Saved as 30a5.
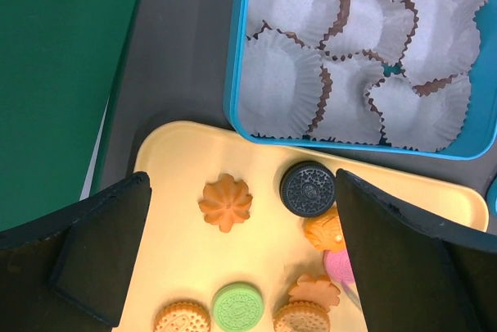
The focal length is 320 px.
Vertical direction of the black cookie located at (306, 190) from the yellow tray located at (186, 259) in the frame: up
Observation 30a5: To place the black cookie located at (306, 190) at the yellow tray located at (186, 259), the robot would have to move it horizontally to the left in the image.
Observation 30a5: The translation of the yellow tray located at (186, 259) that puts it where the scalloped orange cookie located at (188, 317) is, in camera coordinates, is 0.1 cm right, 4.8 cm down and 0.2 cm back.
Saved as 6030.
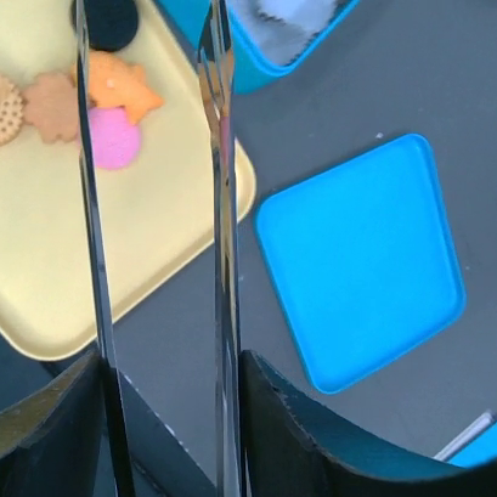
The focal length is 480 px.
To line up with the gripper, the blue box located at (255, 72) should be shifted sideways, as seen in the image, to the left.
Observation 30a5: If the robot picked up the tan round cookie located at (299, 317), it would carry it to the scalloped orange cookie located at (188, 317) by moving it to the left in the frame.
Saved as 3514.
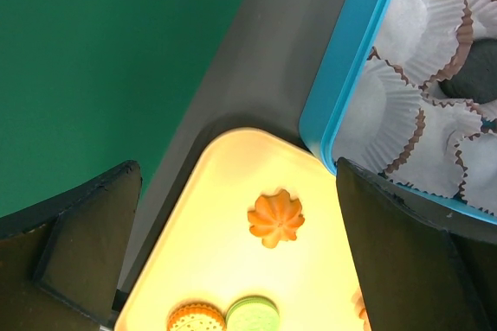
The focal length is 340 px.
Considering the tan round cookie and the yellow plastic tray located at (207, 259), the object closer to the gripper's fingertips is the yellow plastic tray.
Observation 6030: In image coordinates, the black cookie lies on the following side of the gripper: left.
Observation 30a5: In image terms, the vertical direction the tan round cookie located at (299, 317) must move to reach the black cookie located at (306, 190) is up.
